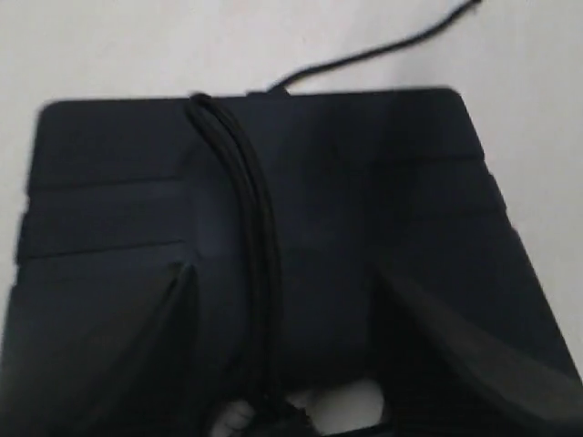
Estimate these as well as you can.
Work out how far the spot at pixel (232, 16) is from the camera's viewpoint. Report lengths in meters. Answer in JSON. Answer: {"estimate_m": 0.399}
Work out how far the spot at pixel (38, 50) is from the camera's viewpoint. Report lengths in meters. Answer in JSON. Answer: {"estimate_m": 0.361}
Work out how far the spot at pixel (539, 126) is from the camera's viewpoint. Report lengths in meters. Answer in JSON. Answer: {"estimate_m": 0.371}
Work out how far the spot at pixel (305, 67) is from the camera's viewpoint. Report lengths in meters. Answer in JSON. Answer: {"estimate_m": 0.377}
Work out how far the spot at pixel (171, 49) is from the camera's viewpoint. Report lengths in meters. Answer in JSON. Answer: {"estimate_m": 0.374}
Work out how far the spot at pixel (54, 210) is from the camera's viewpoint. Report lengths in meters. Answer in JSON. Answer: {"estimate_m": 0.233}
